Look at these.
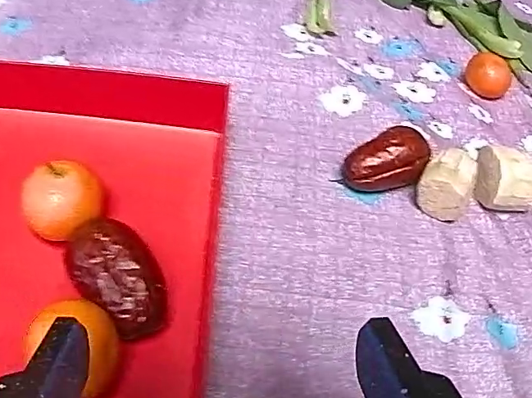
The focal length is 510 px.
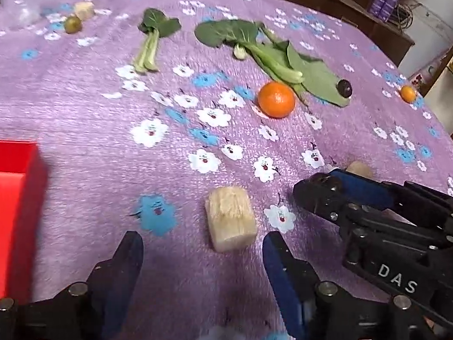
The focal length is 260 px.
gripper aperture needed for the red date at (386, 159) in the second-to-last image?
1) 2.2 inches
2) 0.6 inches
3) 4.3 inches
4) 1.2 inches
4)
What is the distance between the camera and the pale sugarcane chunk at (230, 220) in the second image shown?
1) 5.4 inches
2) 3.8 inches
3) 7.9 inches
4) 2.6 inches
1)
